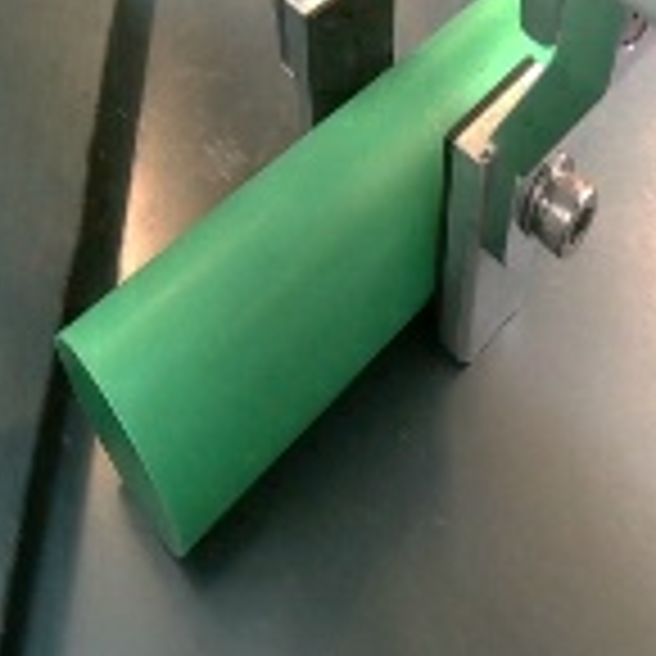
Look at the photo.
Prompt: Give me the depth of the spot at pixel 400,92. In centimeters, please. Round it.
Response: The camera is 14 cm from the spot at pixel 400,92.

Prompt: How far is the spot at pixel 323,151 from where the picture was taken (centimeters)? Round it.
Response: Looks like 13 cm.

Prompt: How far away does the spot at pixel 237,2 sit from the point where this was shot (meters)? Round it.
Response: Approximately 0.20 m.

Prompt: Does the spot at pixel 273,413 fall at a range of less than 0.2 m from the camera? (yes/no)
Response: yes

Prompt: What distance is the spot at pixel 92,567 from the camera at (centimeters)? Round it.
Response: That's 12 cm.

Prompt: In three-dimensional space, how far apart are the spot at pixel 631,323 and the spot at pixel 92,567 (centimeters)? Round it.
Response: About 11 cm apart.

